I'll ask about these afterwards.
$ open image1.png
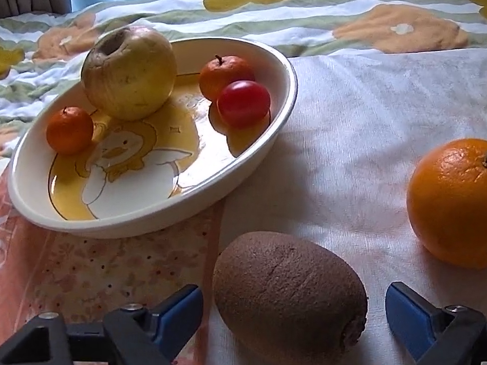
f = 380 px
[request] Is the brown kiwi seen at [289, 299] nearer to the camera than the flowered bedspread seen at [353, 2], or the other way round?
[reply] The brown kiwi.
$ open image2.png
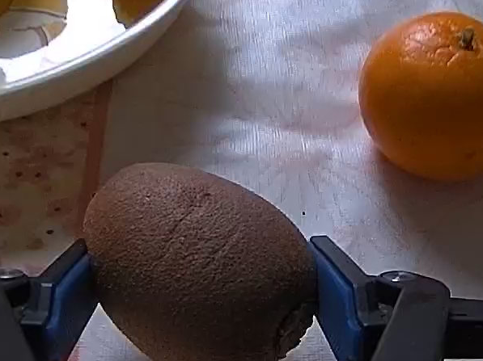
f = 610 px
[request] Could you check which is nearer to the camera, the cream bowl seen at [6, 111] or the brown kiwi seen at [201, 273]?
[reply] The brown kiwi.
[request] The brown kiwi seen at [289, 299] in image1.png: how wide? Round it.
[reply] 6 cm.
